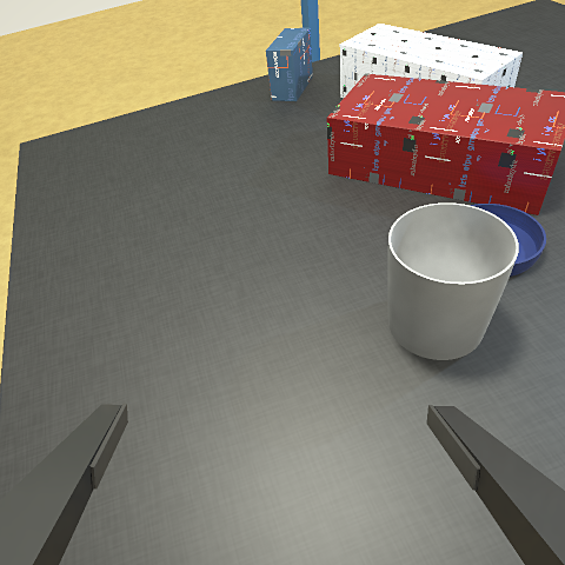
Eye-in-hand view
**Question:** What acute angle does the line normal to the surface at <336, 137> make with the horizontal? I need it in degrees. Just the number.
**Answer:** 0

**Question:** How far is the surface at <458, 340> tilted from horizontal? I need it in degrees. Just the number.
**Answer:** 86

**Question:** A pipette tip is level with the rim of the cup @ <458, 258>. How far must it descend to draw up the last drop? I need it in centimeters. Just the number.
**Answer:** 10.0

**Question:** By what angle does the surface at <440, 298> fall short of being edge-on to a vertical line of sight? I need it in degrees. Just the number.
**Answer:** 2

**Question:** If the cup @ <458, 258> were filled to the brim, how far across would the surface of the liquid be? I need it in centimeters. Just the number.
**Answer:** 9.4

